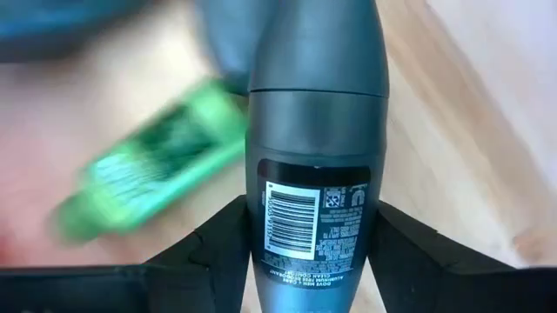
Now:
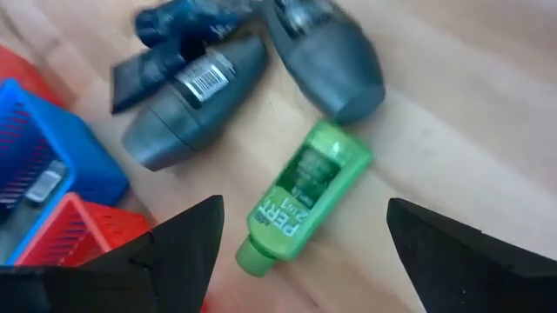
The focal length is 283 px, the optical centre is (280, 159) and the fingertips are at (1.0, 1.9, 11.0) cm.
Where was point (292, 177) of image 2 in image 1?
[157, 138]
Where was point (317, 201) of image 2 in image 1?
[176, 174]
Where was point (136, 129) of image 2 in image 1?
out of view
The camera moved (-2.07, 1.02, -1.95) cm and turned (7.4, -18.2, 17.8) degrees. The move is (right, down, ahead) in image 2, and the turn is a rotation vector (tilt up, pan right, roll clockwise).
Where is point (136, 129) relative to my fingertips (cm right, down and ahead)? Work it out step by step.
Match in image 1: out of view, so can't triangulate
Estimated depth: about 19.0 cm
Right of the camera = (x - centre x) * depth / focal length = (136 - 280) * 19.0 / 283 = -9.7 cm
Down from the camera = (y - centre y) * depth / focal length = (129 - 159) * 19.0 / 283 = -2.0 cm
Offset = (right, down, depth) - fingertips = (-9.7, -2.0, 19.0) - (1.0, 1.9, 11.0) = (-10.7, -3.9, 8.0) cm
Between the fingers? no
